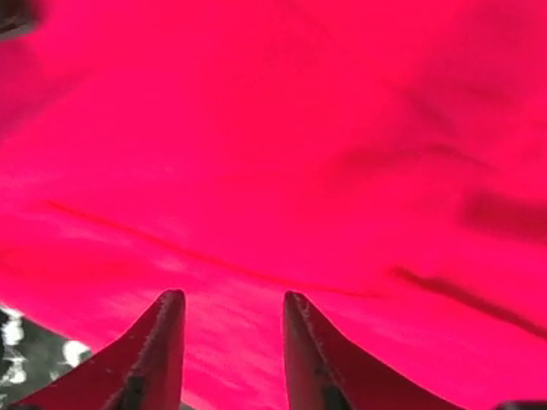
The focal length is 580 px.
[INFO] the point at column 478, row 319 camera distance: 7.2 inches
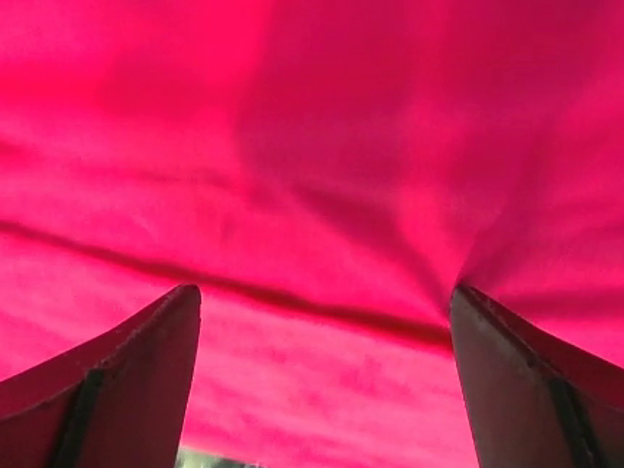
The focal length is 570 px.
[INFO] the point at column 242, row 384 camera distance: 7.9 inches
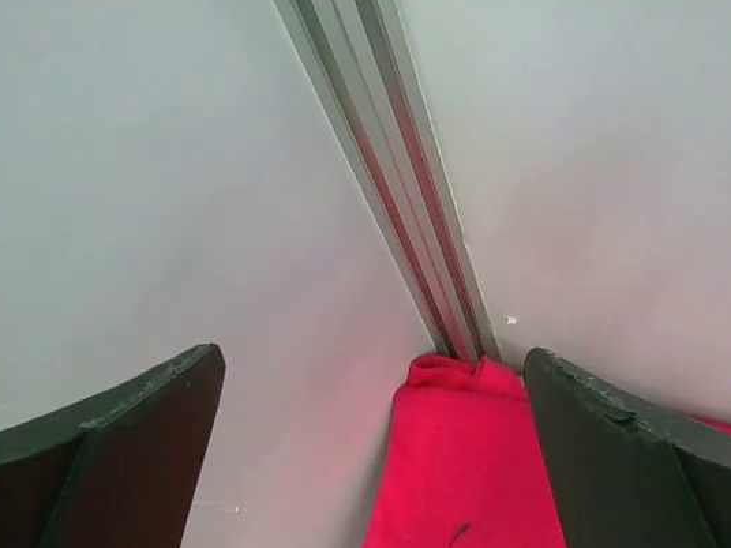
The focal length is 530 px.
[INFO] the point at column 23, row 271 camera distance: 5.9 inches
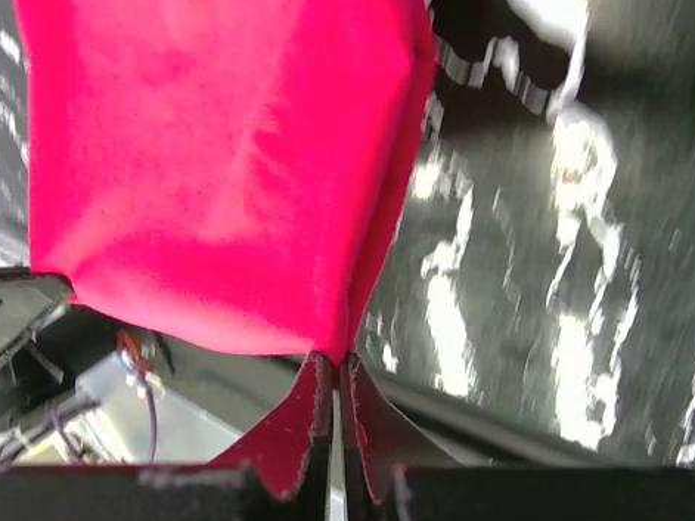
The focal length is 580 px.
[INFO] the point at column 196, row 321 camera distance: 8.4 inches
